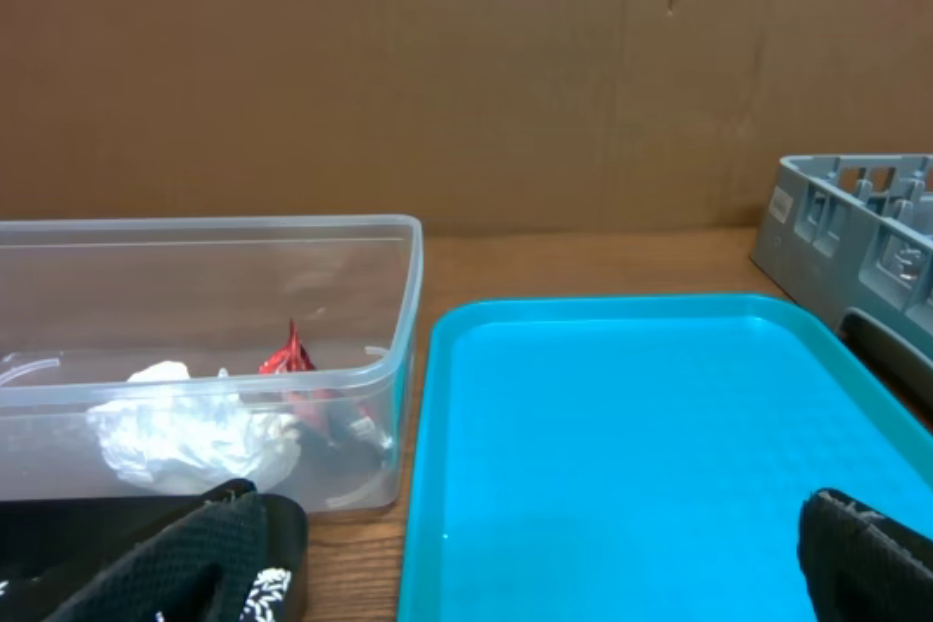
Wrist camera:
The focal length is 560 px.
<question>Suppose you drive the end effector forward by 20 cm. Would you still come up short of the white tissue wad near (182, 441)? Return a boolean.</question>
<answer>false</answer>
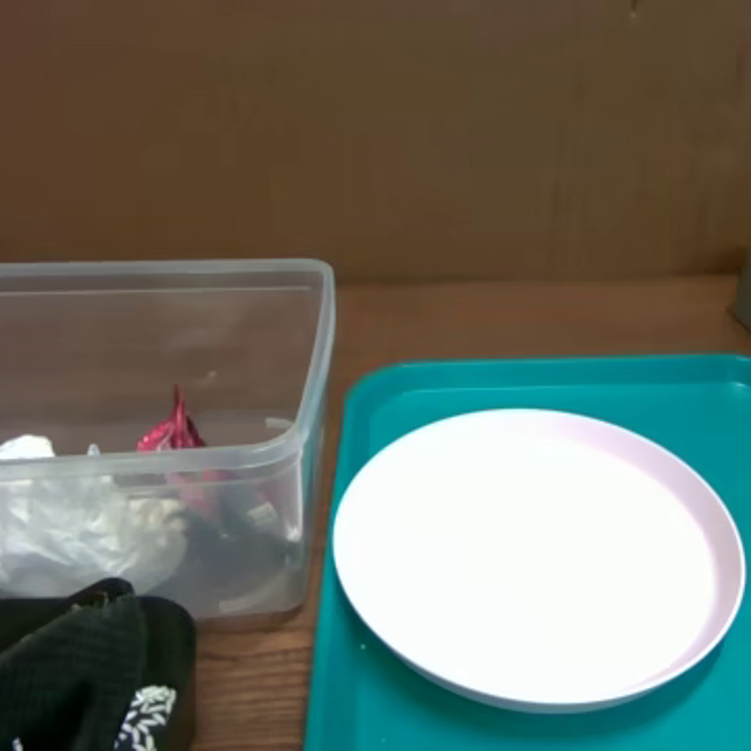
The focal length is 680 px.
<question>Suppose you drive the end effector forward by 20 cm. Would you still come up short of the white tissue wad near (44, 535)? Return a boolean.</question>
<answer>false</answer>
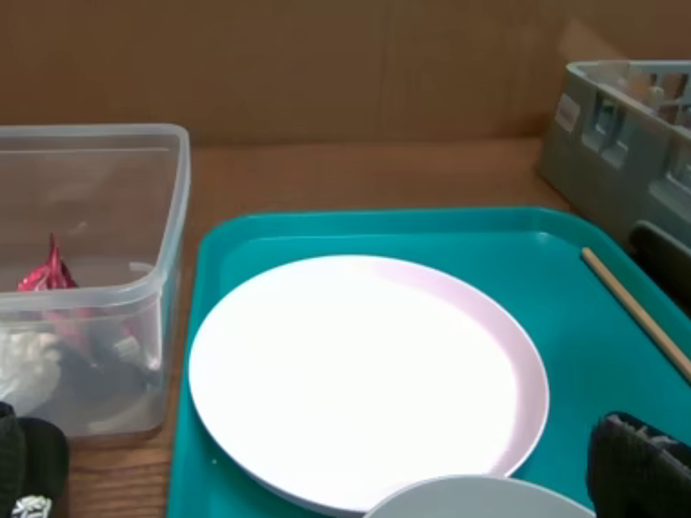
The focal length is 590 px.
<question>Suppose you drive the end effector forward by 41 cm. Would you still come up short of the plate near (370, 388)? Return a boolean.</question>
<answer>false</answer>
